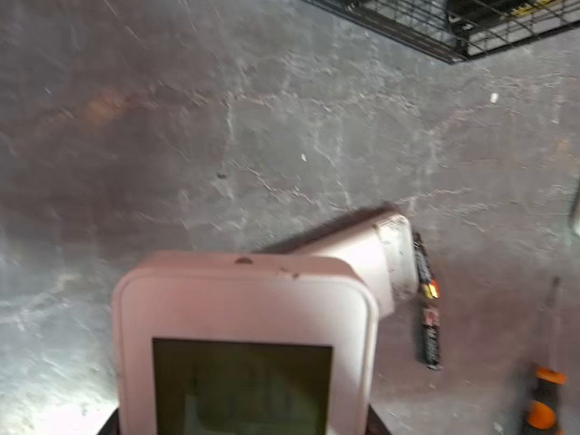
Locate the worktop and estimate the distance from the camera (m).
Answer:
(36, 421), 0.145 m

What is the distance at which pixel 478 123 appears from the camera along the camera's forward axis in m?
0.286

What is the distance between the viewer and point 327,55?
212 millimetres

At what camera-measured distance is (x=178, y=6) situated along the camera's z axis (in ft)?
0.543

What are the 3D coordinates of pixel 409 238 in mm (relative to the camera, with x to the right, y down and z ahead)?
(72, 12, 241)

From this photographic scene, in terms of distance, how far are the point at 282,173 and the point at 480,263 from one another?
0.183m

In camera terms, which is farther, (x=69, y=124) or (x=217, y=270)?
(x=69, y=124)

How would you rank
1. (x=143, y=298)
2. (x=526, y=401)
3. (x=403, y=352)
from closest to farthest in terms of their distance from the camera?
1. (x=143, y=298)
2. (x=403, y=352)
3. (x=526, y=401)

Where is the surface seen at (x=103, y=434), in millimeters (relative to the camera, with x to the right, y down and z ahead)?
(-42, 45, 76)

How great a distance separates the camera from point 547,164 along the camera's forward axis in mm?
334

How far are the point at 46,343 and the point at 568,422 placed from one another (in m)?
0.456

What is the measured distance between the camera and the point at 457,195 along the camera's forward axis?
0.279 metres

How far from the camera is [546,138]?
0.331 meters

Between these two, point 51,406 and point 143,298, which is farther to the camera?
point 51,406

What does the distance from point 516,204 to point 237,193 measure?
240 millimetres

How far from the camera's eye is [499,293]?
1.032ft

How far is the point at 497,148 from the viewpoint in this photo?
299 millimetres

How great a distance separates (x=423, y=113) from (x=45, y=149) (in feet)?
0.737
